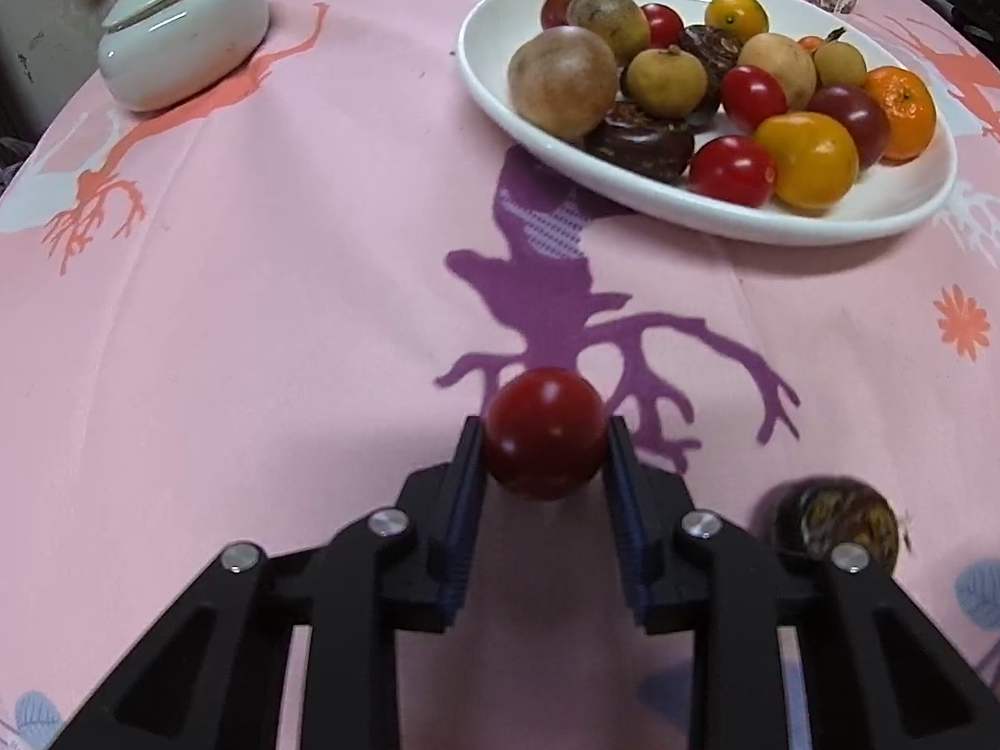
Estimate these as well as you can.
Prompt: In image coordinates where y increases downward, which object has the smaller y value: the white lidded jar or the small red tomato located at x=543, y=431?
Response: The white lidded jar

Prompt: Suppose the picture is reflected across a vertical line. Would the white lidded jar then sit to the right or left of the small red tomato located at x=543, y=431?
Response: Right

Prompt: Suppose the lens is sharp at the distance of the white lidded jar. Is the small red tomato located at x=543, y=431 blurry from being behind the focus or in front of the focus?
Response: In front of the focus

Prompt: Horizontally speaking, is the small red tomato located at x=543, y=431 between the white lidded jar and the left edge of the image?
Response: No

Prompt: If the true camera distance of the white lidded jar were mistakenly recorded as the distance of the small red tomato located at x=543, y=431, would the recorded value for the small red tomato located at x=543, y=431 be too high or too low?
Response: Too high

